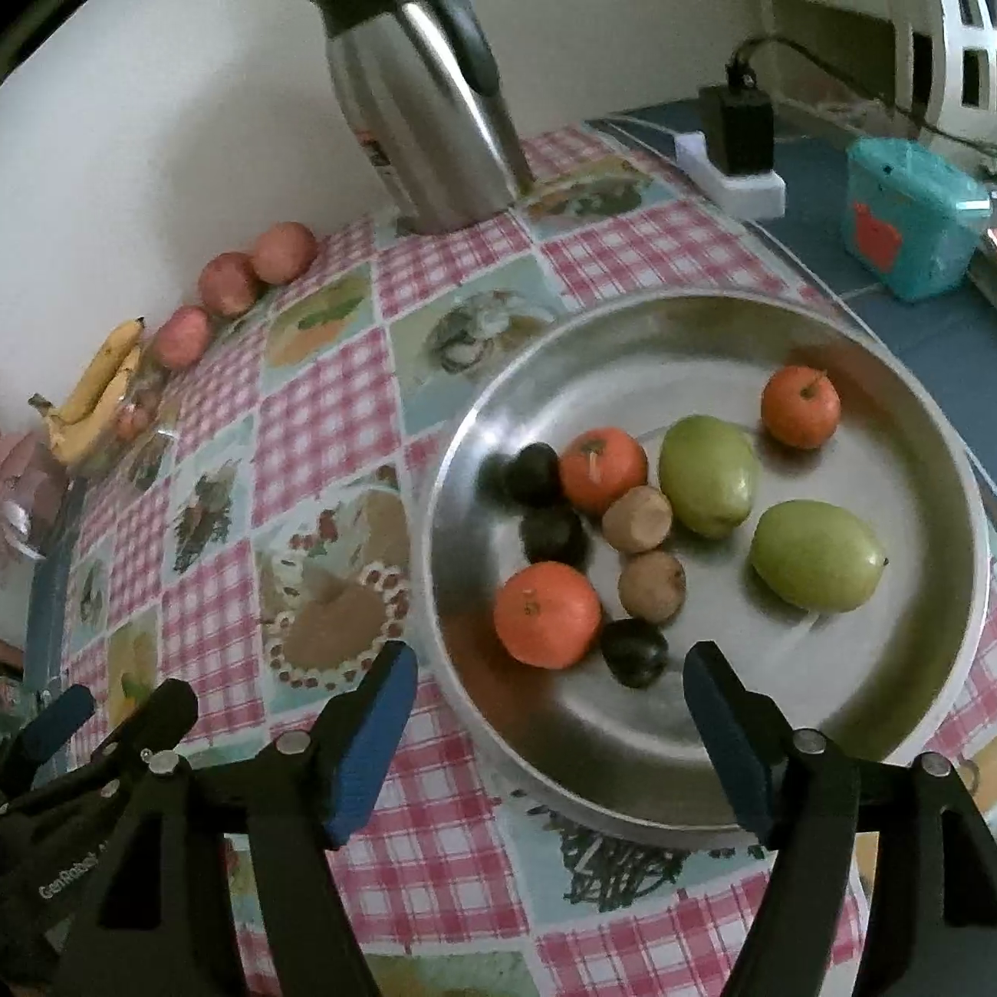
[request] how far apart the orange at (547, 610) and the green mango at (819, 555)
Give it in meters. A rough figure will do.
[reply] 0.09 meters
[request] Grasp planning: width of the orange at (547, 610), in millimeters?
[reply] 38 millimeters
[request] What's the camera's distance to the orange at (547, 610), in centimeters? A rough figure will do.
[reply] 16 centimeters
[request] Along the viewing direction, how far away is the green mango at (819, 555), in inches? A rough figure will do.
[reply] 5 inches
